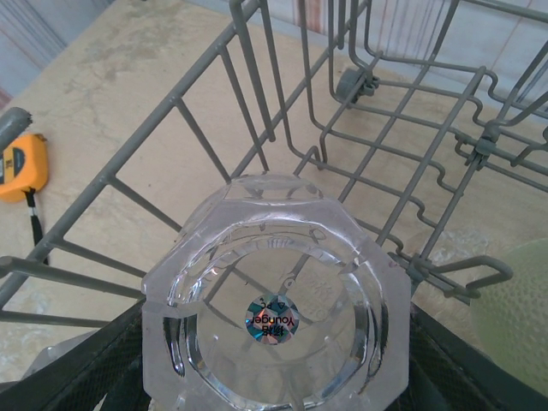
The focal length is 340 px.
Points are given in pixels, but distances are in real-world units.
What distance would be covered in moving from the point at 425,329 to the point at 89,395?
6.8 cm

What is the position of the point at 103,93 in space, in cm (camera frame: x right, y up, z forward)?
(-18.6, 12.1, 36.9)

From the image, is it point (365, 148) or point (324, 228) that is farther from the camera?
point (365, 148)

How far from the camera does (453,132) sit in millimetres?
234

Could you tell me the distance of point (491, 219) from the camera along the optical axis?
25.1 centimetres

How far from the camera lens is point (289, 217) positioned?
0.080 m

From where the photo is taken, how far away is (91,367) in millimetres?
60

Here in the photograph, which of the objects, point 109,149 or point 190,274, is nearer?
point 190,274

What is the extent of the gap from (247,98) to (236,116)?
0.023 m

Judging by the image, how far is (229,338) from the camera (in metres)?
0.081

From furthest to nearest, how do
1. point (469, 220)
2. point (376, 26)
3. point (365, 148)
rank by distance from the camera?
point (376, 26) > point (365, 148) > point (469, 220)

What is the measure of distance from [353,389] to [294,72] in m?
0.316

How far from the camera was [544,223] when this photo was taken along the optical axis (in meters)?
0.244

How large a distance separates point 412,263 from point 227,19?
0.338 meters

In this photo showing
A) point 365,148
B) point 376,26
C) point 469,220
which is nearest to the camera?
point 469,220

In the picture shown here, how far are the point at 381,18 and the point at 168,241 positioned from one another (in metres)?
0.289

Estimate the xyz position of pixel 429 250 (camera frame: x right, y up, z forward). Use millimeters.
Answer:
(99, -30, 212)

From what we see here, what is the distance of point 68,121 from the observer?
360mm

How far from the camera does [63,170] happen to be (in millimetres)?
334

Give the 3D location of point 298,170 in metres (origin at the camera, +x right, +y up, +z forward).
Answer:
(0.020, 0.024, 0.250)

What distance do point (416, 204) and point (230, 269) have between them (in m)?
0.196

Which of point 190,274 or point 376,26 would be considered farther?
point 376,26

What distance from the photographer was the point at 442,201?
262 mm
